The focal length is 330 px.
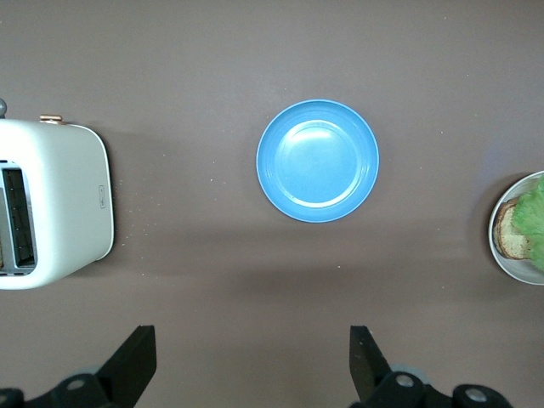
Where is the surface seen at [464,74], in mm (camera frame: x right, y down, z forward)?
(307, -216, 529)

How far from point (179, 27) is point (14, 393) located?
55.3 cm

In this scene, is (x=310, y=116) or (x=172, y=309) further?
(x=172, y=309)

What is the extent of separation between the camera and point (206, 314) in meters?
0.60

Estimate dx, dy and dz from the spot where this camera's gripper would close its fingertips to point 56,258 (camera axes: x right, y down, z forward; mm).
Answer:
(-278, 5, 268)

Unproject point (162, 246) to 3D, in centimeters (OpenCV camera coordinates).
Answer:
(-19.9, 7.0, 58.4)

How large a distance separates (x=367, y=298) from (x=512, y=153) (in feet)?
1.14

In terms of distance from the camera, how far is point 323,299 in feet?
1.95

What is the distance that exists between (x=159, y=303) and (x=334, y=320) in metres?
0.32

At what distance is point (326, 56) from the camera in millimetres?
528

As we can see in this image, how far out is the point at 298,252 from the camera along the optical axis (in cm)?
58.1

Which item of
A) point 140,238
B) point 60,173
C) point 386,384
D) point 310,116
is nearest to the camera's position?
point 386,384

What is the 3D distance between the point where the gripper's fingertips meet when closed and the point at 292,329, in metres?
0.47

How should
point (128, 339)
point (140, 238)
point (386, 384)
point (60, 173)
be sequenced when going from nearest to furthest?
point (386, 384), point (128, 339), point (60, 173), point (140, 238)

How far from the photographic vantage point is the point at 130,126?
551 mm

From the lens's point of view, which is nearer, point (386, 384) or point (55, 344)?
point (386, 384)

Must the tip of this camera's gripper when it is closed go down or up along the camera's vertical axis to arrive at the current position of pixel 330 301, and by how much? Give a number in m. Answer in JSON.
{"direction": "down", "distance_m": 0.107}

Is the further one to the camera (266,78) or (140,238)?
(140,238)

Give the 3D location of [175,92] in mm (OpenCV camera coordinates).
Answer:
(-163, -190, 541)

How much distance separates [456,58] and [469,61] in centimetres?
2.1

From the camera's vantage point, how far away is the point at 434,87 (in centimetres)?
53.3

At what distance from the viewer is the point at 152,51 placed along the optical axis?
1.741ft

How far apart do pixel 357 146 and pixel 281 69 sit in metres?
0.18

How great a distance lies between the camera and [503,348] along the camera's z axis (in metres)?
0.60

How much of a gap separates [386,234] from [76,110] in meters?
0.57

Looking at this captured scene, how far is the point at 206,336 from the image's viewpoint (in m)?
0.61

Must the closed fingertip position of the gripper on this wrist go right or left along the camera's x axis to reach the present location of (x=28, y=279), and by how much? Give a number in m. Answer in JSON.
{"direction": "left", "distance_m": 0.311}
